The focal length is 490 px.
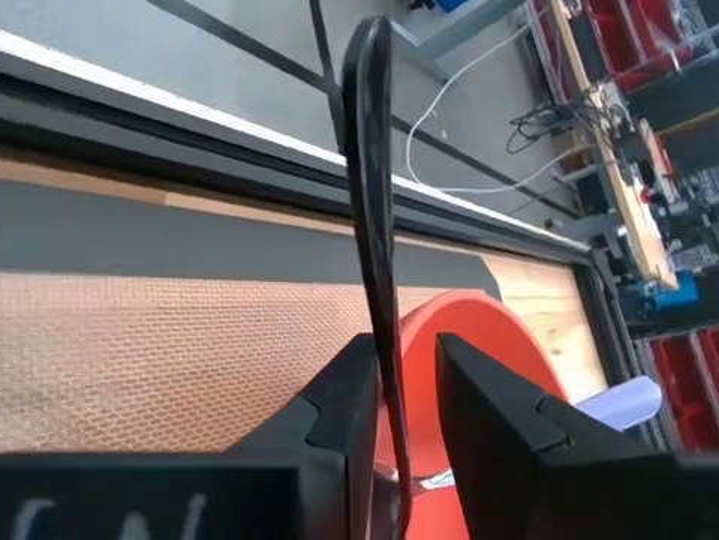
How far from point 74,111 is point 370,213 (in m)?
0.107

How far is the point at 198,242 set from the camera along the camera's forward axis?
0.171m

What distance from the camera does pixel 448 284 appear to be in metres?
0.301

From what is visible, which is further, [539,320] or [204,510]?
[539,320]

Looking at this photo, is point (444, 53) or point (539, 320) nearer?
point (539, 320)

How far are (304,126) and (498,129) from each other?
1950mm

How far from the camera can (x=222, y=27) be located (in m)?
1.549

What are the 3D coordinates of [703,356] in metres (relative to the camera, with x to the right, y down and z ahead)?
(2.602, 0.652, 3.603)

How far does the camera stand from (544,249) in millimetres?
457

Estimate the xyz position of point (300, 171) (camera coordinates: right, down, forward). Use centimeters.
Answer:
(-2.5, -4.1, 20.4)

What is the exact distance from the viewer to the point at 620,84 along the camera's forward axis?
4.213m

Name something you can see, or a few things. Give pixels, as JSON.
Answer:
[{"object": "black cable", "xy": [369, 179]}]

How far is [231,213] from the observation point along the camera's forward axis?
0.186 metres

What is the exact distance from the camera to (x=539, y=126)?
1.846 meters

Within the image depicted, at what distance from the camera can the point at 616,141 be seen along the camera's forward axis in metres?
1.713

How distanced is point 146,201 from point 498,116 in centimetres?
349.6

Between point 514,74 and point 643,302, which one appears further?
point 514,74

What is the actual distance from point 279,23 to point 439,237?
176.5 cm
